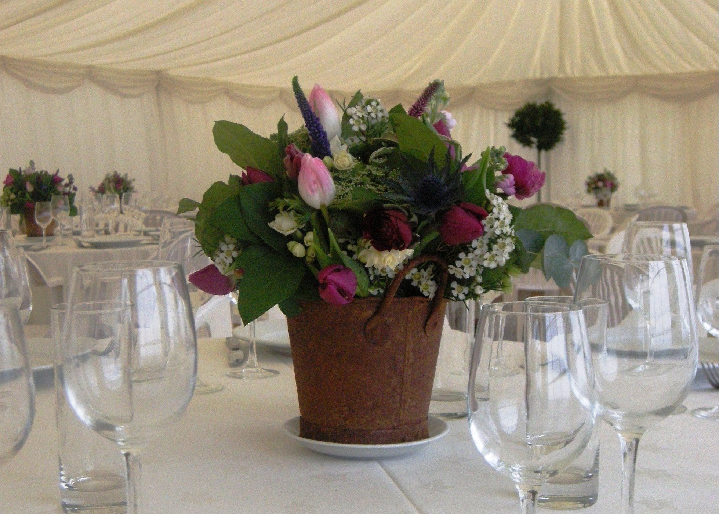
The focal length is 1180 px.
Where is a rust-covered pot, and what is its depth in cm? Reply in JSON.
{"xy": [368, 365], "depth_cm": 126.0}
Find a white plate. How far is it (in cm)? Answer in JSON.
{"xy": [367, 448], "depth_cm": 125.3}
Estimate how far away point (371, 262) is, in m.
1.190
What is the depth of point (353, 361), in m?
1.260
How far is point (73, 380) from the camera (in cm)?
101.3
